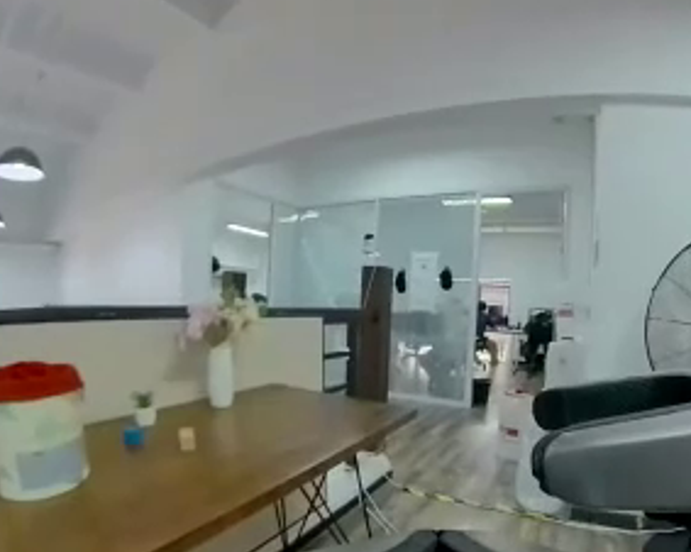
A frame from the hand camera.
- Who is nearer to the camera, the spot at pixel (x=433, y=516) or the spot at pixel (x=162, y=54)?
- the spot at pixel (x=433, y=516)
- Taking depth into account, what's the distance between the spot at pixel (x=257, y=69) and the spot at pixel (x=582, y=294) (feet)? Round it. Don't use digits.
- ten feet
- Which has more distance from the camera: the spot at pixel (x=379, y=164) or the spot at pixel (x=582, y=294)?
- the spot at pixel (x=379, y=164)
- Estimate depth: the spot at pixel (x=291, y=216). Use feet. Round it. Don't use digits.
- sixteen feet
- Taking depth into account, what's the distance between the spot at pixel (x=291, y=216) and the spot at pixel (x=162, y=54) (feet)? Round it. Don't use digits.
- eight feet
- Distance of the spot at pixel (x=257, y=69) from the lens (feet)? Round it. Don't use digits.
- ten feet
